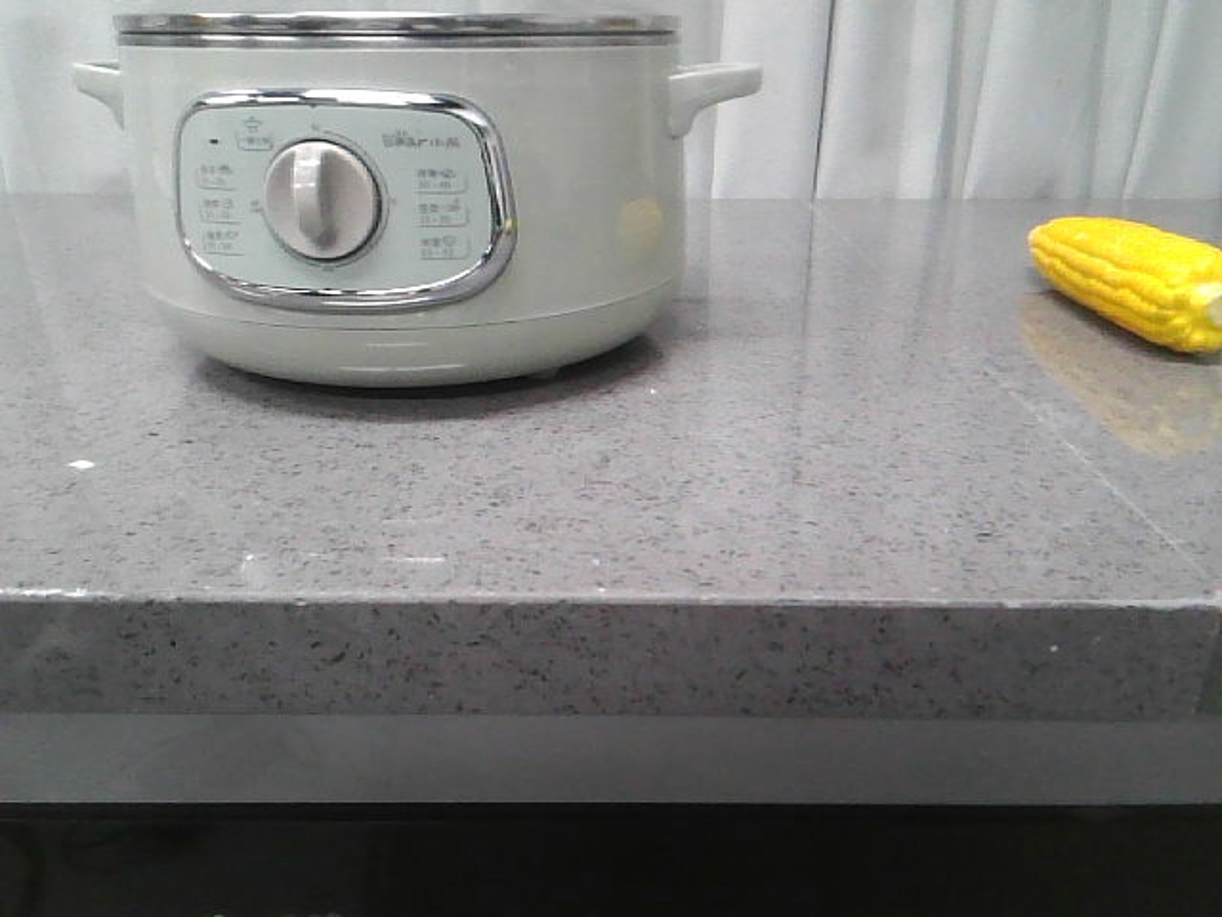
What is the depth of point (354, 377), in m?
0.355
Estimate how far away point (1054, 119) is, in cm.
80.5
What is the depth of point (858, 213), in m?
0.837
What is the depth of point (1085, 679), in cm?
25.9
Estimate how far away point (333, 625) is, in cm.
25.5
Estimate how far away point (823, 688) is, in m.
0.262
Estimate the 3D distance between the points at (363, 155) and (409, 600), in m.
0.156
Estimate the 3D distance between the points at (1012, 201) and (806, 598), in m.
0.707
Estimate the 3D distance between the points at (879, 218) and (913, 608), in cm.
67.0
